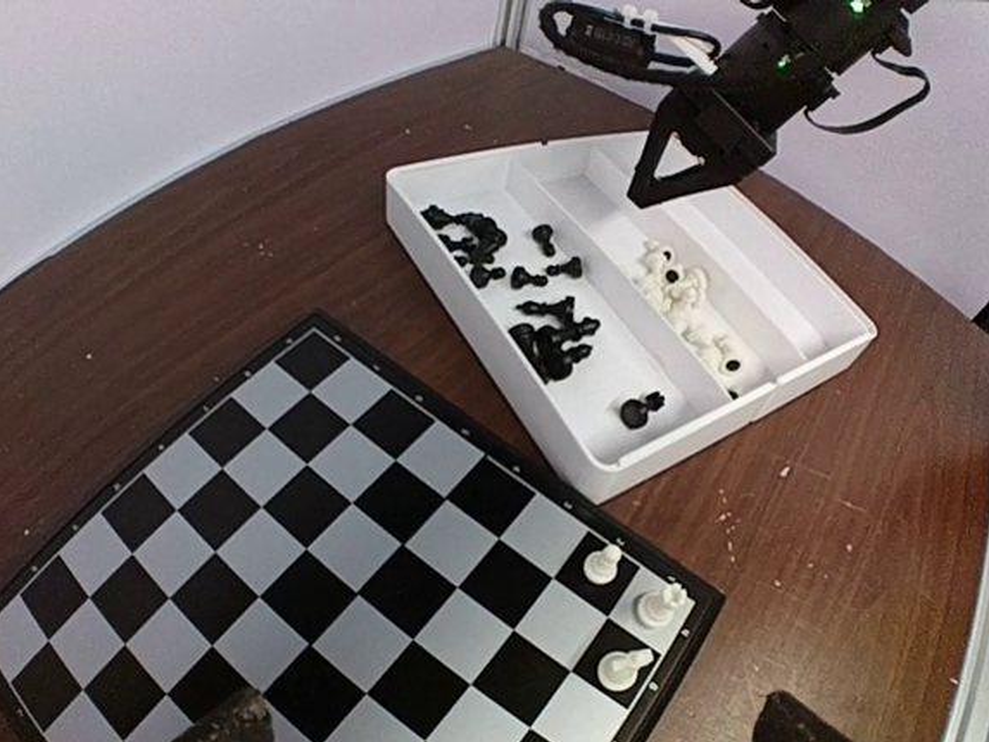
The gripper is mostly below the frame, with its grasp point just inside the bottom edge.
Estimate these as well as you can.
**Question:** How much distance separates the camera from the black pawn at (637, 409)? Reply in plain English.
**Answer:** Roughly 31.9cm.

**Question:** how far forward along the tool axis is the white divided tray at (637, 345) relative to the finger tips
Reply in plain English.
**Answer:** Roughly 29.5cm ahead of the tips.

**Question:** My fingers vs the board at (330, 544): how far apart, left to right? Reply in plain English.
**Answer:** It comes to 8.5cm left.

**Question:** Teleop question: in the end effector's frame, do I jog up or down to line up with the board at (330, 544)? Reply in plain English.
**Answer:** Shift down.

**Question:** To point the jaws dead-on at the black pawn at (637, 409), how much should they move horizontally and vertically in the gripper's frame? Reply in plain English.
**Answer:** Shift 6.9cm right and 3.4cm down.

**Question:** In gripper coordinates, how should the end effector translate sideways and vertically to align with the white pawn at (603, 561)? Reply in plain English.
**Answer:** Move 4.0cm right and 7.1cm down.

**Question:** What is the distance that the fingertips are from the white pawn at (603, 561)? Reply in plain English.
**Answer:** The gap is 16.6cm.

